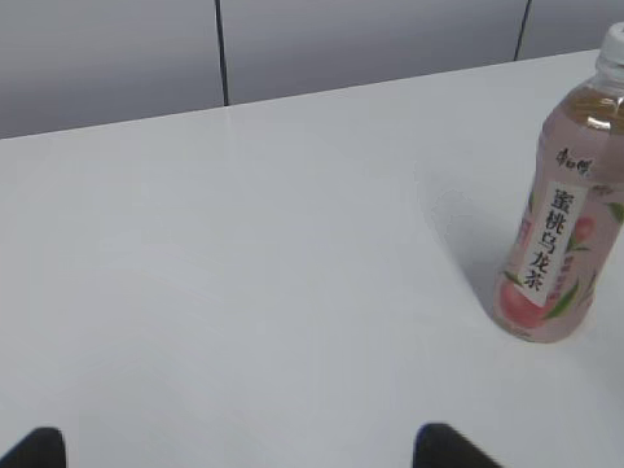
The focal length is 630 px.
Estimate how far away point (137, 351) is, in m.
0.49
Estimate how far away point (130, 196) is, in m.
0.64
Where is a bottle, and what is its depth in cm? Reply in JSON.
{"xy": [584, 188], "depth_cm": 37.1}
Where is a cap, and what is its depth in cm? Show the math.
Position in the image: (619, 47)
Edge pixels: (619, 22), (619, 64)
Size in pixels = 64 - 22 = 42 px
Physical size ≈ 2.2 cm
Depth = focal length × physical size / size in pixels = 630 × 2.2 / 42 = 33.0 cm
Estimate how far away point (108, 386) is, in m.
0.47
